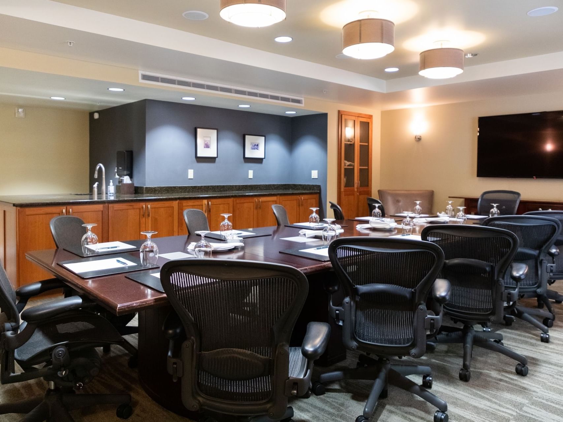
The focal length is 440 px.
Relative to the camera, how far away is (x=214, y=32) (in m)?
4.21

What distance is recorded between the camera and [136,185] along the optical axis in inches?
238

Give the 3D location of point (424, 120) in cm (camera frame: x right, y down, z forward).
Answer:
(243, -153, 754)

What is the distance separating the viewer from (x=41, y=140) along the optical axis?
7168mm

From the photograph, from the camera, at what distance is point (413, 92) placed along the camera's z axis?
6.37 metres

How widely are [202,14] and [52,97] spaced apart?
3.41 metres

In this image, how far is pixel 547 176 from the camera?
6188mm

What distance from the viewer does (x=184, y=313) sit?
5.35ft

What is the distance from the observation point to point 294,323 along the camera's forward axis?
62.9 inches

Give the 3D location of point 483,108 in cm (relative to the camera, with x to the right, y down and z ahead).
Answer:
(310, -157, 680)

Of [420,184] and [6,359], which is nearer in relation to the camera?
[6,359]

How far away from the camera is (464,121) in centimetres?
703

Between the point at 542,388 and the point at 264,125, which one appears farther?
the point at 264,125

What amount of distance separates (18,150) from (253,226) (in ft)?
12.9

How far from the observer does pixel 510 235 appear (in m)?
2.53

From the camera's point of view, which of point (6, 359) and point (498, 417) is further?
point (498, 417)

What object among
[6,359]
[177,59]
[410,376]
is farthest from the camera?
[177,59]

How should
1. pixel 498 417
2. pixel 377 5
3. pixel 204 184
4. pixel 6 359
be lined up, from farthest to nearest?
pixel 204 184
pixel 377 5
pixel 498 417
pixel 6 359

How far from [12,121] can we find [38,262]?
17.7ft

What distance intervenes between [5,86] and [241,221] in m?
3.28

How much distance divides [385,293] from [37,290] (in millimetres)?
1818

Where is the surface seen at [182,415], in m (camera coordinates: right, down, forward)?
(-0.50, 1.03, 2.23)

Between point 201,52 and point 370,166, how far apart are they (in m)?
4.46
